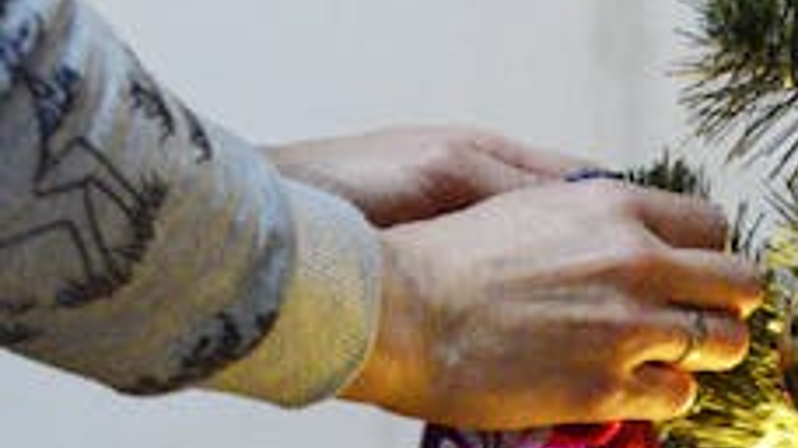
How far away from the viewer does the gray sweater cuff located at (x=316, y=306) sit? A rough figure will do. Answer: 59 inches
